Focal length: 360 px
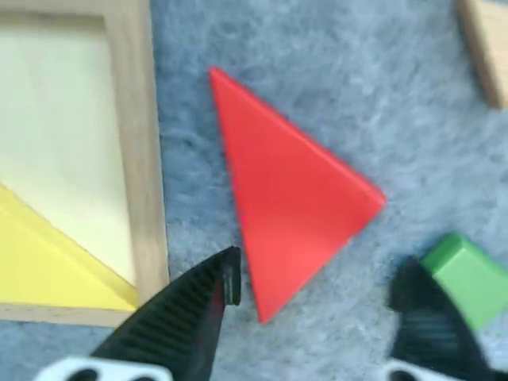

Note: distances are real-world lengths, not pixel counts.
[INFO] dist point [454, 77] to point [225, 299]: 95 millimetres
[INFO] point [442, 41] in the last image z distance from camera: 102 millimetres
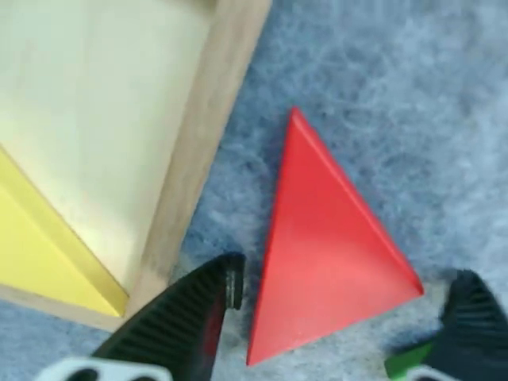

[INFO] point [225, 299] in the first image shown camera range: 109 millimetres
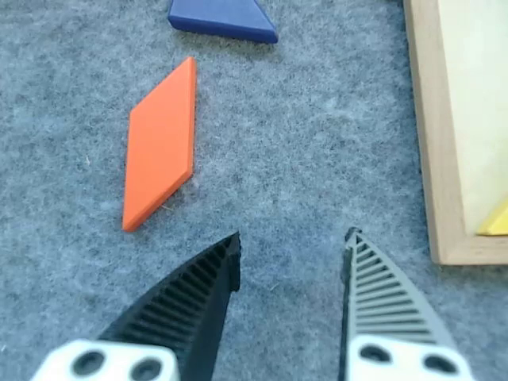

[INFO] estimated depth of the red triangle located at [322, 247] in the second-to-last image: 100 millimetres
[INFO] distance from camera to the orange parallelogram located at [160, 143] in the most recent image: 140 millimetres
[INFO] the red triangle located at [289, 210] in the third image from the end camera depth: 117 millimetres
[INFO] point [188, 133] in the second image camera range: 83 millimetres
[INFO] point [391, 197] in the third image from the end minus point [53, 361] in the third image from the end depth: -38 millimetres
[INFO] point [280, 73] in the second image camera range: 84 millimetres
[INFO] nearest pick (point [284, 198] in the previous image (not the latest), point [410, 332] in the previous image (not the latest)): Point [284, 198] in the previous image (not the latest)
